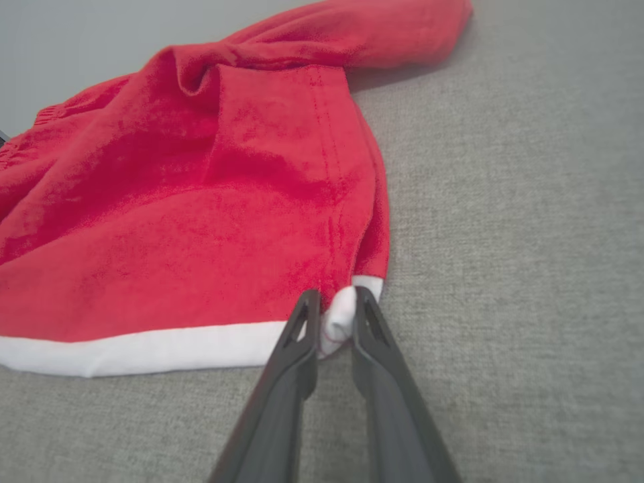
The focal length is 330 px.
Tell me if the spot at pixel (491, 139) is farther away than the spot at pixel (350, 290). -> Yes
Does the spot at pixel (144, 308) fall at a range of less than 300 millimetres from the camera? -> Yes
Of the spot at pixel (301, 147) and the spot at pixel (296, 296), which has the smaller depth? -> The spot at pixel (296, 296)
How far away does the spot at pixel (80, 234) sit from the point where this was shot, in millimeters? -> 153 millimetres
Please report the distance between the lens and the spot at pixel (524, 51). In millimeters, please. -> 151 millimetres
